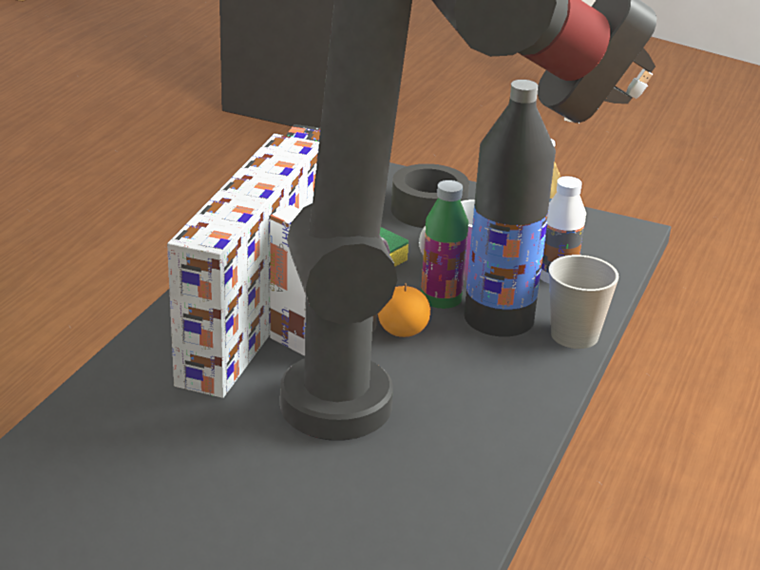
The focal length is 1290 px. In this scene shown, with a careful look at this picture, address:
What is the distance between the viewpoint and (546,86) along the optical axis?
128.1 centimetres

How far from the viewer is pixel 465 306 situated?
1.60 metres

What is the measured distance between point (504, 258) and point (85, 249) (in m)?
1.63

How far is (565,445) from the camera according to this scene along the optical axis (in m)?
1.43

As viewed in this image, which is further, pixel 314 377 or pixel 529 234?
pixel 529 234

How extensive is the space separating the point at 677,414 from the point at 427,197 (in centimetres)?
95.0

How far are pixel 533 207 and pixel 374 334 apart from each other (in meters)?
0.25

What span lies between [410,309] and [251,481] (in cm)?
31.7

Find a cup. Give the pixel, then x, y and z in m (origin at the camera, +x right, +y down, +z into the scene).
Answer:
(578, 305), at (0.233, 0.024, 1.520)

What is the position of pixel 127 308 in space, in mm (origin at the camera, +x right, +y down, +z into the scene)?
(-533, 49, 2728)

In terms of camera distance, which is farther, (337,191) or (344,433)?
(344,433)

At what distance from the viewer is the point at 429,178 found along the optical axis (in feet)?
6.12

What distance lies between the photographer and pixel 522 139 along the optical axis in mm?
1455

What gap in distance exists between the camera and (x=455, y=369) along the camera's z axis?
59.60 inches

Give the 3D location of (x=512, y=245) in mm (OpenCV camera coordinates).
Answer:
(155, -46, 1510)

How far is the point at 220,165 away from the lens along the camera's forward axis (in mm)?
3324

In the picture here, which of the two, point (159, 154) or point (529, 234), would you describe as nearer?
point (529, 234)

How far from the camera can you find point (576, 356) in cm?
154.7
